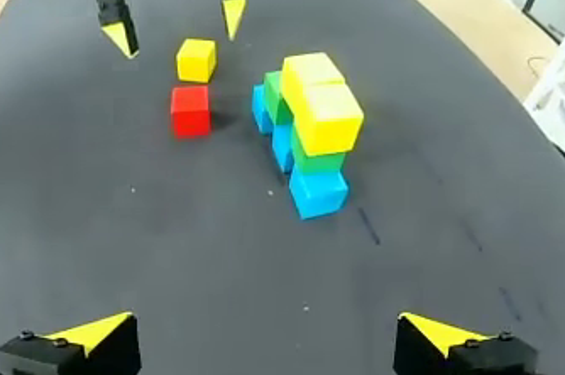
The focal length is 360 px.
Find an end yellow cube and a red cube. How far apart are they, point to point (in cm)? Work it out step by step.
End yellow cube: pixel (308, 70), depth ≈ 21.2 cm
Red cube: pixel (191, 120), depth ≈ 27.5 cm
Difference in the image plane ≈ 9.0 cm
Depth difference = 27.5 − 21.2 = 6.3 cm
Distance = √(difference in the image plane² + depth difference²) = √(9.0² + 6.3²) = 11.0 cm
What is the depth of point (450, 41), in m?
0.426
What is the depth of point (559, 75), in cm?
107.8
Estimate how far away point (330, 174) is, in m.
0.241
